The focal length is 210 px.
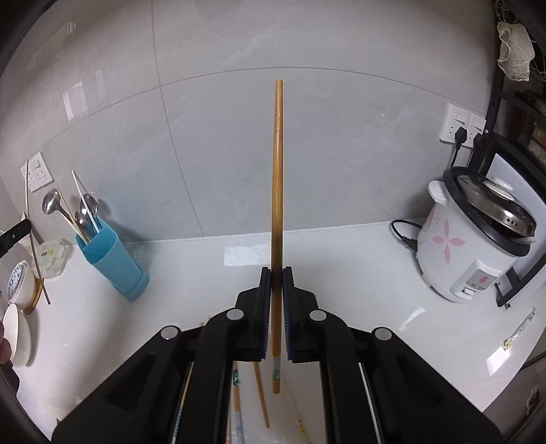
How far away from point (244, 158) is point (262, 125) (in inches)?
2.60

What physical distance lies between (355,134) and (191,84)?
0.277 meters

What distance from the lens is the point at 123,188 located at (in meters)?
0.344

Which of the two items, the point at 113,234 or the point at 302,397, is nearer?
the point at 302,397

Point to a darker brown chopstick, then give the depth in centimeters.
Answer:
(277,171), 12.5 centimeters

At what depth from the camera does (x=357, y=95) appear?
27.1 centimetres

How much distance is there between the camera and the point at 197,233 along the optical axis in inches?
17.97

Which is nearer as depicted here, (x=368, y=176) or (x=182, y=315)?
(x=182, y=315)

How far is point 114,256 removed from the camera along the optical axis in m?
0.282

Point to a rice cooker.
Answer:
[478, 239]

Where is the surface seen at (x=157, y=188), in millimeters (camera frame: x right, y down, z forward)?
(-235, -67, 358)

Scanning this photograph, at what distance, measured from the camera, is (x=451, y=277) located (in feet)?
0.907

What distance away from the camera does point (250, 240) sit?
18.08 inches

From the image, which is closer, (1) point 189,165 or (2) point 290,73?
(2) point 290,73

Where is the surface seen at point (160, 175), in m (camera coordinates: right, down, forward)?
(-0.218, -0.087, 0.341)

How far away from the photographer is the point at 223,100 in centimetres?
26.7

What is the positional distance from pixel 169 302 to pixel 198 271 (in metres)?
0.091

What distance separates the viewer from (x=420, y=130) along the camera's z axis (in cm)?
31.2

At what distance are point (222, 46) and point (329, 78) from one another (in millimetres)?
163
